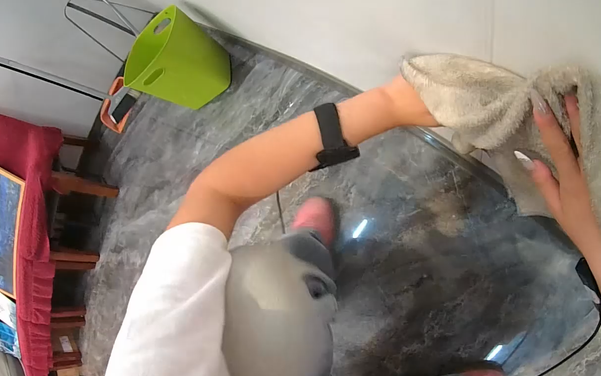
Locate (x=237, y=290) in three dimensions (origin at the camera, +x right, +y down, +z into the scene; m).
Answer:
(-0.046, 0.070, 0.205)

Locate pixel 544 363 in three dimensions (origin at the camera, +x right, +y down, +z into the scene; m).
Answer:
(0.470, 0.339, 0.382)

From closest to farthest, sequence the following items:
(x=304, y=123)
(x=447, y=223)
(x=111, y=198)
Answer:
(x=304, y=123)
(x=447, y=223)
(x=111, y=198)

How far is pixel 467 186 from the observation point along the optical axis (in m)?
0.54

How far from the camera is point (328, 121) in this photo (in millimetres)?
314

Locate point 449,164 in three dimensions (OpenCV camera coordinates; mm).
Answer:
(300, -54, 568)

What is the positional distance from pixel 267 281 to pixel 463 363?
51.0 centimetres

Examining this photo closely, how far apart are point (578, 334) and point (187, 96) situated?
117.9 cm

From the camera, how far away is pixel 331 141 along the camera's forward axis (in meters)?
0.31

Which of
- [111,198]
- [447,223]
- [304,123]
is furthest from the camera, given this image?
[111,198]

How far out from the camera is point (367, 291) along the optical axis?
606 millimetres

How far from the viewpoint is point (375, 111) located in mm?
316

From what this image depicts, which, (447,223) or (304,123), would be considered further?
(447,223)

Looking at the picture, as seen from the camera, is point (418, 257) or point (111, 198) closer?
point (418, 257)

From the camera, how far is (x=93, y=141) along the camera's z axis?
1.49 meters

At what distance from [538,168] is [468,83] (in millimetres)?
96

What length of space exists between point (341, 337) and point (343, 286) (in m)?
0.12

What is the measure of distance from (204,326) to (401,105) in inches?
10.96

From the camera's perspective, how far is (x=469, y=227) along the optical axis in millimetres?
521

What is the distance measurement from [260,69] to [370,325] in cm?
76.7

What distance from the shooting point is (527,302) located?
0.43 metres

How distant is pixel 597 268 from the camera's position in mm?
157
